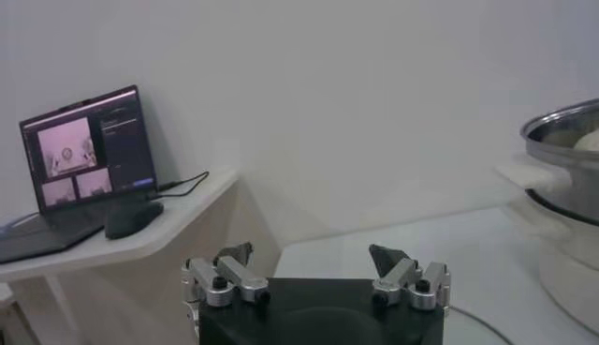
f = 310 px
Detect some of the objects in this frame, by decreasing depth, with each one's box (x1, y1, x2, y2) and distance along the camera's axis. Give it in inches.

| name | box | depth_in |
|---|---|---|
| black laptop | [0, 85, 156, 263] | 28.7 |
| black computer mouse | [105, 202, 164, 239] | 18.5 |
| white electric steamer pot | [498, 99, 599, 333] | 12.1 |

